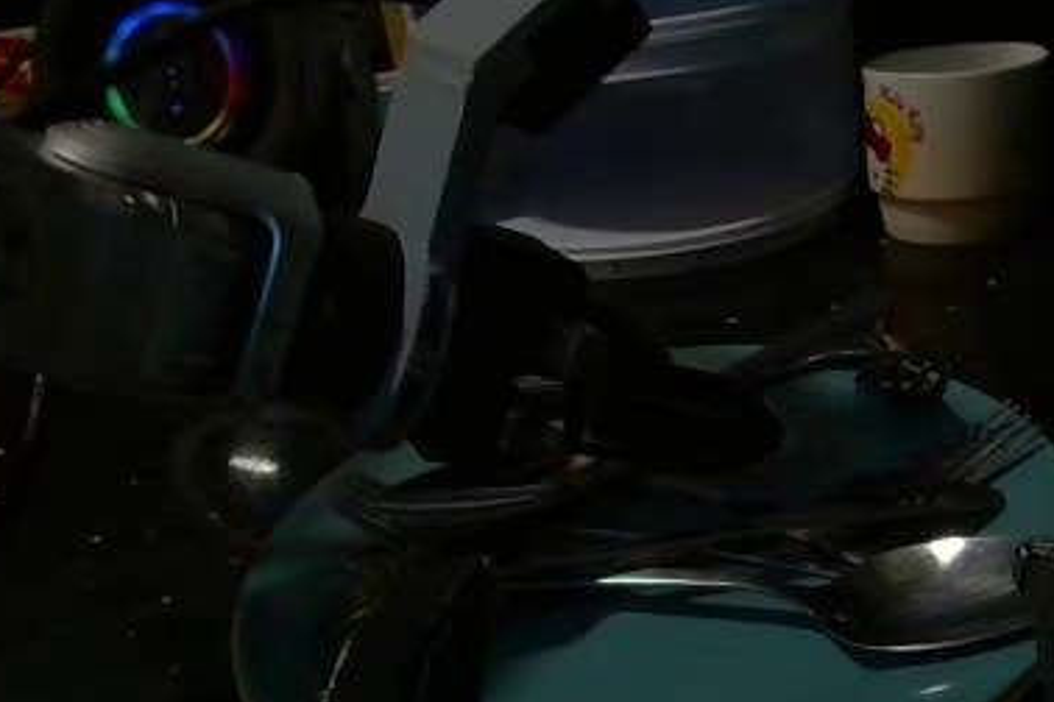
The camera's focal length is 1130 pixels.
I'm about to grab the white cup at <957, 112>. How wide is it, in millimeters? About 80 mm
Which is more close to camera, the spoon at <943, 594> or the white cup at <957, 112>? The spoon
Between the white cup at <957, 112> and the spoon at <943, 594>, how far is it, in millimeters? About 316 mm
